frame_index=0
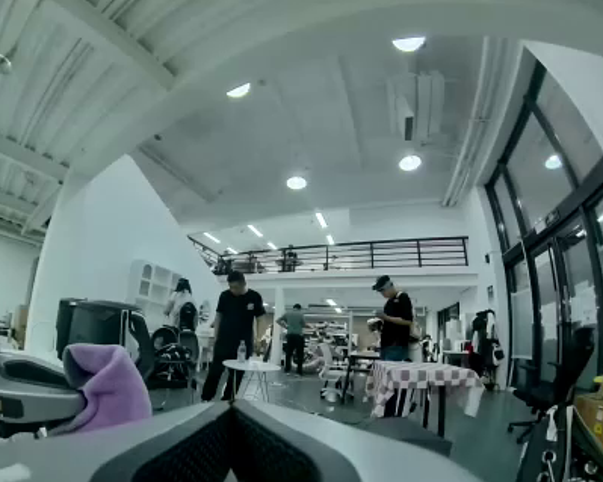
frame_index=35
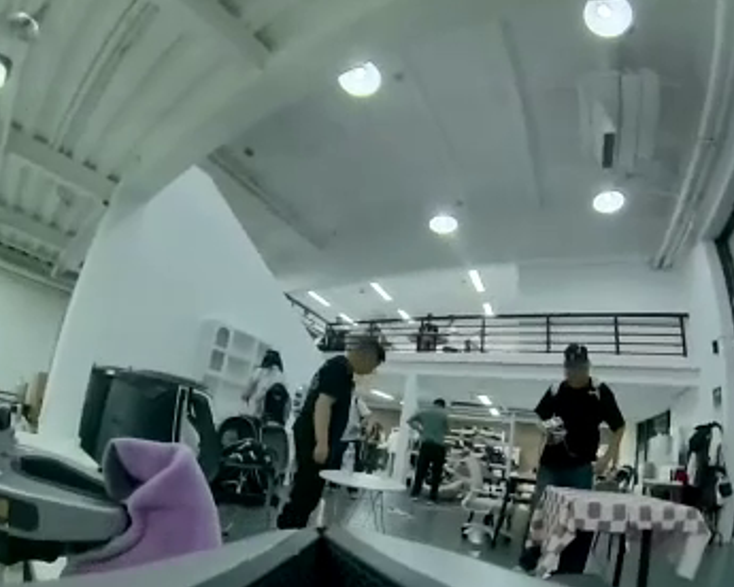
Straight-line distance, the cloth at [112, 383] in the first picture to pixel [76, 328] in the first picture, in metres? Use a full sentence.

The distance from the cloth at [112, 383] in the first picture to pixel [76, 328] in the first picture is 2.25 m.

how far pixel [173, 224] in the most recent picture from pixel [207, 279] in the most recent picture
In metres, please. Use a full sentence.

The segment joining pixel [173, 224] in the most recent picture and pixel [207, 279] in the most recent picture has a length of 0.73 m.

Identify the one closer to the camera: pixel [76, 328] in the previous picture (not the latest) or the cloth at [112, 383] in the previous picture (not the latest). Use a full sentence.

Comparing pixel [76, 328] in the previous picture (not the latest) with the cloth at [112, 383] in the previous picture (not the latest), the nearer to the camera is the cloth at [112, 383] in the previous picture (not the latest).

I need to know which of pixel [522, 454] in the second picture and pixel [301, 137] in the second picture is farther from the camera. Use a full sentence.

Comparing pixel [301, 137] in the second picture and pixel [522, 454] in the second picture, the more distant object is pixel [522, 454] in the second picture.

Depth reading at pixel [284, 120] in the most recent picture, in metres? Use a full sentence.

The camera's distance to pixel [284, 120] in the most recent picture comes out to 5.23 m.

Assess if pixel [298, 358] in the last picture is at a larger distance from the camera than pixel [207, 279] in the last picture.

yes

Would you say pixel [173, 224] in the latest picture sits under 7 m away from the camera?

yes

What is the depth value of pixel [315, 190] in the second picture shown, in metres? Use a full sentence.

Pixel [315, 190] in the second picture shown lies at roughly 6.77 m from the camera.

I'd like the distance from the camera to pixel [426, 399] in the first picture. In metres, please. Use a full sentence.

Pixel [426, 399] in the first picture appears at a camera distance of 1.83 m.

